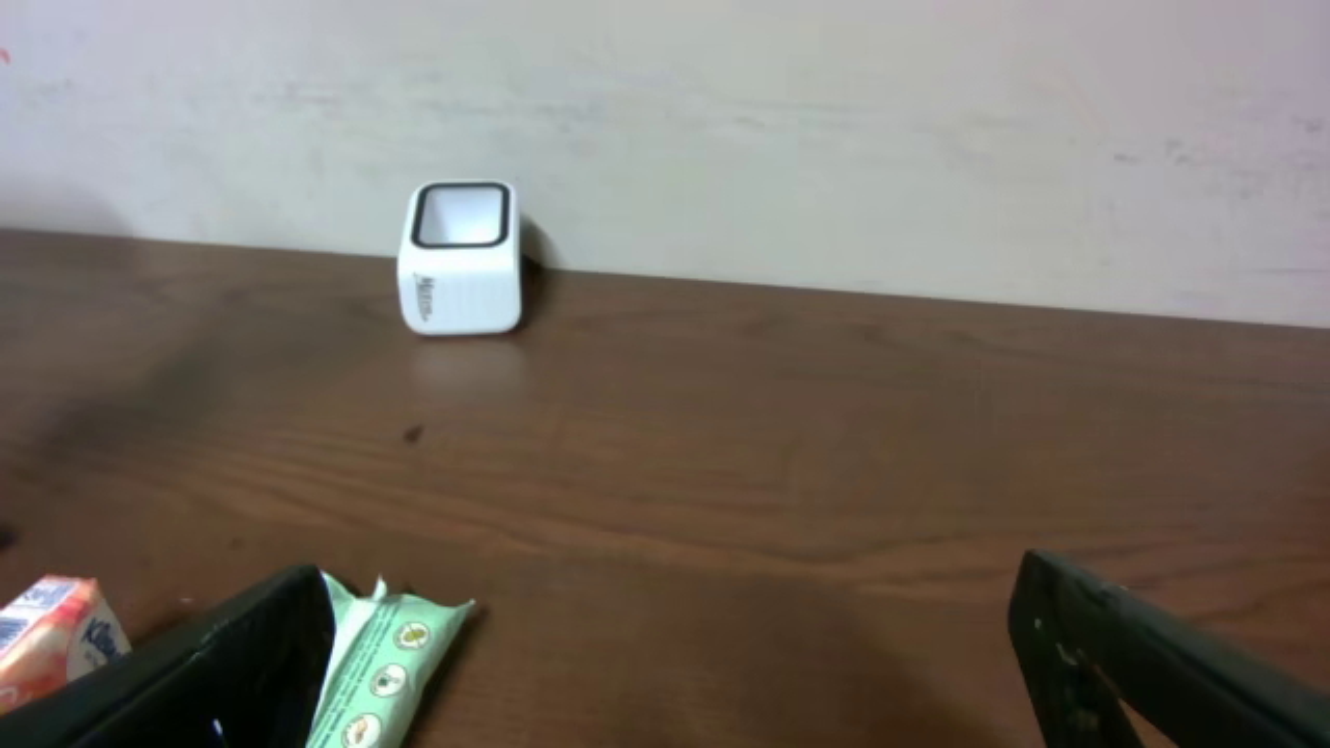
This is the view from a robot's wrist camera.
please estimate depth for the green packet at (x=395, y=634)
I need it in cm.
about 25.4 centimetres

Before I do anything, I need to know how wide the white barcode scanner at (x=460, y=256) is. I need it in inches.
about 3.5 inches

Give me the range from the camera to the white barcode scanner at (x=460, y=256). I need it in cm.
about 48.7 centimetres

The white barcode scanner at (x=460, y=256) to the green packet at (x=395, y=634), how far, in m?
about 0.299 metres

